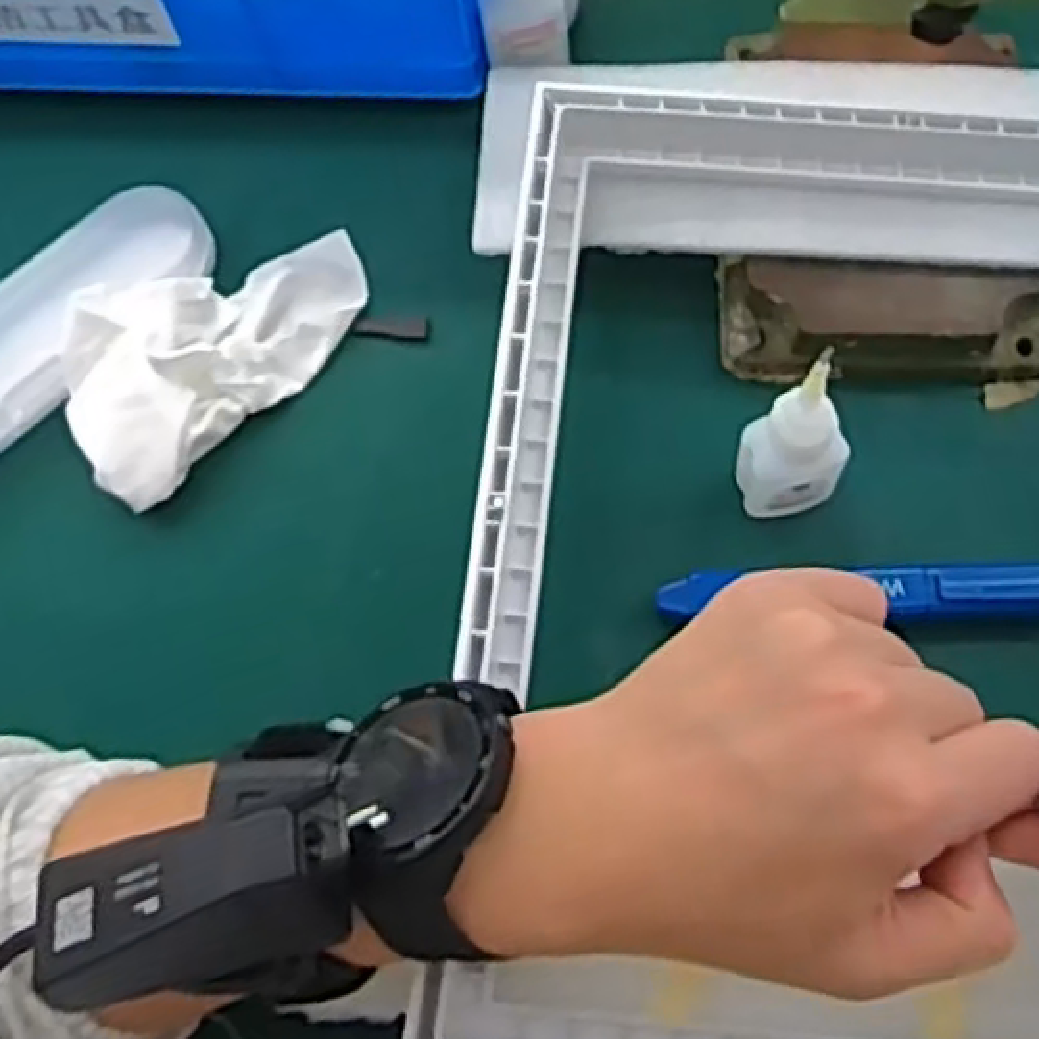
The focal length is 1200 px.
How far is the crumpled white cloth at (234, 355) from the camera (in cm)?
46.2
